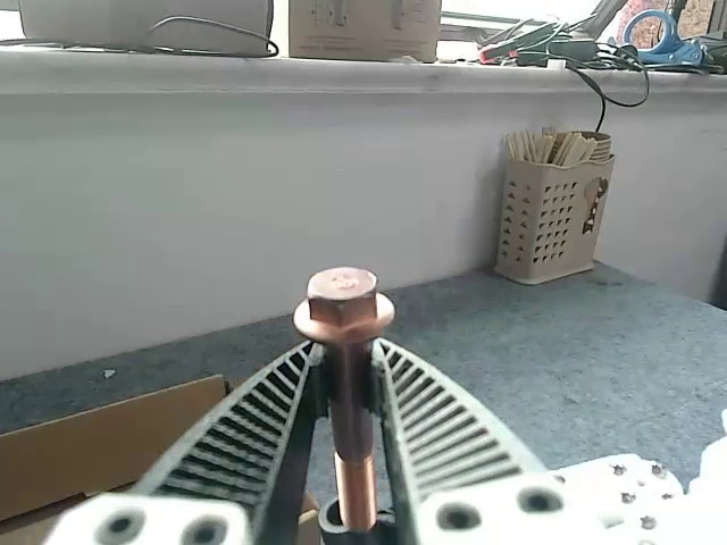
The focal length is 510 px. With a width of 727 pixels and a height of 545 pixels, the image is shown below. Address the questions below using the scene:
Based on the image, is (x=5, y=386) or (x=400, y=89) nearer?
(x=5, y=386)

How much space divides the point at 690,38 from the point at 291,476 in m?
1.064

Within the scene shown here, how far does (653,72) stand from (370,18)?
453 mm

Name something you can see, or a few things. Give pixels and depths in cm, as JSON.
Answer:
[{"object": "bolt", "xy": [343, 319], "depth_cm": 10.9}]

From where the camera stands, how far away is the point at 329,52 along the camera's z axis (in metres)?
0.539

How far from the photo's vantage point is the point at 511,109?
0.647m

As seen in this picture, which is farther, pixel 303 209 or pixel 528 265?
pixel 528 265

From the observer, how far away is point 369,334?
0.362 ft

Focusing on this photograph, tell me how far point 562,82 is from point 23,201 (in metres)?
0.597

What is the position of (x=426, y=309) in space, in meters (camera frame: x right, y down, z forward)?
(0.074, 0.044, 0.602)

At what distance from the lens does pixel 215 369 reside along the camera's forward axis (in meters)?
0.472

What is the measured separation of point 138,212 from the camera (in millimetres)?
456

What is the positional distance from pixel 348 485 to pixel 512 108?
1.984 feet

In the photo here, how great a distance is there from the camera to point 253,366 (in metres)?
0.479

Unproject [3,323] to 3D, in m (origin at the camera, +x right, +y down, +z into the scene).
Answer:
(-0.302, 0.042, 0.431)

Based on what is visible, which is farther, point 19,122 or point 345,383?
point 19,122

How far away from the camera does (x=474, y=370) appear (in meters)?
0.487

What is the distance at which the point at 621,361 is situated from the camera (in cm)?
51.3
